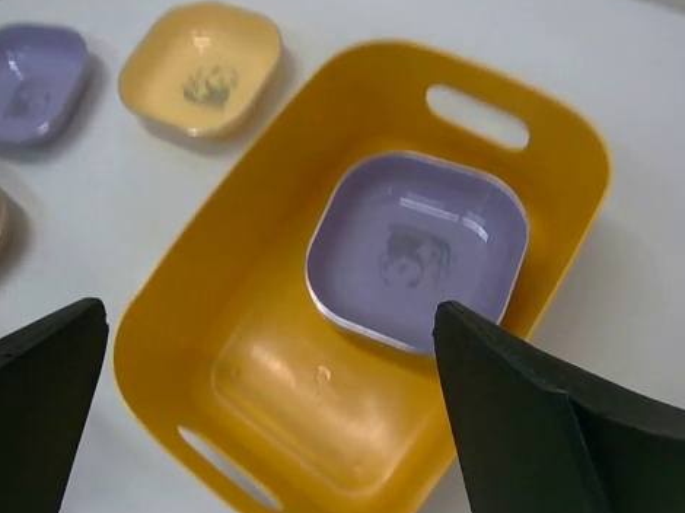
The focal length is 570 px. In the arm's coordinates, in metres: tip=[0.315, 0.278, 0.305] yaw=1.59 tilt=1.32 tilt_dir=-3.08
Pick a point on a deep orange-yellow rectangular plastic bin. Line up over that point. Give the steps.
Deep orange-yellow rectangular plastic bin: pixel (292, 389)
Where the gripper would land: (361, 437)
Offset right in the picture ≈ -0.049 m
Offset up in the picture ≈ 0.035 m
Picture right, in the arm's axes = (cos(yaw), sin(yaw)) = (cos(1.59), sin(1.59)) = (-0.019, 1.000)
Picture up, in the arm's axes = (-sin(yaw), cos(yaw)) = (-1.000, -0.019)
Move = offset right × picture right + offset up × picture up = -0.049 × (-0.019, 1.000) + 0.035 × (-1.000, -0.019) = (-0.034, -0.050) m
Target = tip + move = (0.315, 0.278) + (-0.034, -0.050) = (0.281, 0.228) m
Length of the move = √((-0.034)² + (-0.050)²) = 0.060 m
Lined up to begin with (within 0.02 m)? 0.060 ≥ 0.02, so no
